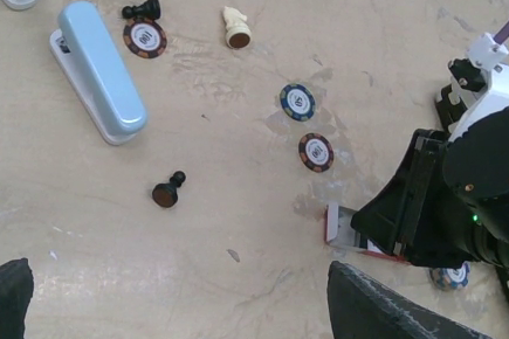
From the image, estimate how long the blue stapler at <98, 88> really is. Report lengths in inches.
About 4.1 in.
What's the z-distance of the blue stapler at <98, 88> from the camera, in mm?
About 371 mm.
